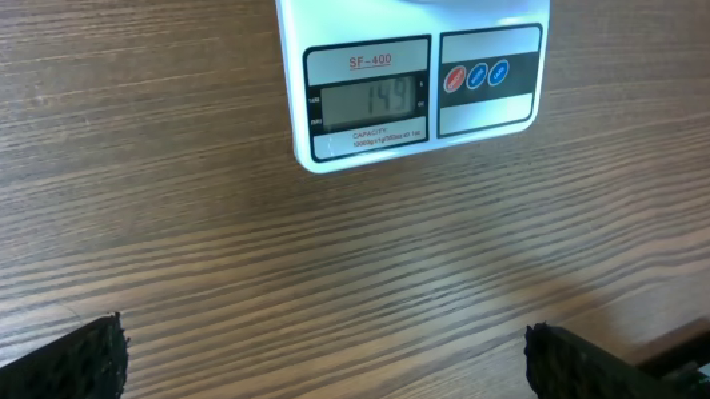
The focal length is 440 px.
<question>Along the camera's viewing axis, how much farther is the spot at pixel (430, 284) than the spot at pixel (116, 219)? No need to be exact.</question>
<answer>9cm</answer>
<question>Give me the range from the camera to the display located at (369, 96). No need to be exact.</question>
<answer>21cm</answer>
<question>The spot at pixel (196, 39) is how far from the spot at pixel (334, 204)? No need to be exact.</question>
<answer>11cm</answer>
<question>Identify whichever of the spot at pixel (196, 39) and the spot at pixel (403, 155) lies farther from the camera.</question>
<answer>The spot at pixel (403, 155)</answer>
<question>Give me the range from the camera to the spot at pixel (334, 204). No need to be exact.</question>
<answer>24cm</answer>
<question>Please estimate how far the spot at pixel (116, 219) lies from the display located at (369, 96). No need to be exact.</question>
<answer>13cm</answer>
